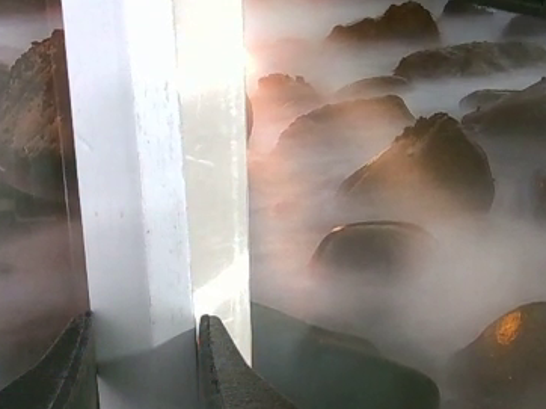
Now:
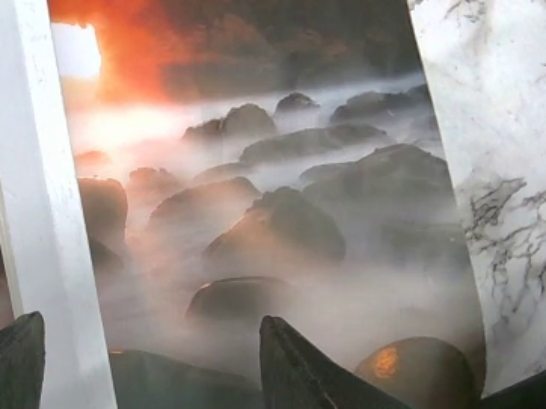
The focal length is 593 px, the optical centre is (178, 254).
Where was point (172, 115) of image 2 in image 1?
[319, 8]
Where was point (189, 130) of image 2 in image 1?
[337, 29]
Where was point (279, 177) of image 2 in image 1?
[437, 100]
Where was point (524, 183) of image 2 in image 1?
out of view
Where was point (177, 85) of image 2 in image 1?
out of view
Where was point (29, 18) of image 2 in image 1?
out of view
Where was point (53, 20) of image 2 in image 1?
out of view
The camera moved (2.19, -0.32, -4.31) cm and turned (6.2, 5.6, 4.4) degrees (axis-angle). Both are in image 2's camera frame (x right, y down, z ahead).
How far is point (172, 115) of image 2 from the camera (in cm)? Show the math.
In image 1: (319, 8)
Lens distortion: small
With the camera's turn undone = (319, 8) rotated by (-6.2, -5.6, -4.4) degrees = (239, 76)
Parallax in x = 239 - 172 = 67 px
Pixels from centre = 239 - 178 = 61 px
Depth = (focal length * move right - pixels from centre * move ahead) / parallax = (593 * 2.19 - 61 * (-4.31)) / 67 = (1298.67 - (-262.91)) / 67 = 1561.58 / 67 = 23.3 cm
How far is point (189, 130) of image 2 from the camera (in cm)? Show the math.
In image 1: (337, 29)
Lens distortion: small
With the camera's turn undone = (337, 29) rotated by (-6.2, -5.6, -4.4) degrees = (258, 95)
Parallax in x = 258 - 189 = 69 px
Pixels from centre = 258 - 178 = 80 px
Depth = (focal length * move right - pixels from centre * move ahead) / parallax = (593 * 2.19 - 80 * (-4.31)) / 69 = (1298.67 - (-344.8)) / 69 = 1643.47 / 69 = 23.8 cm
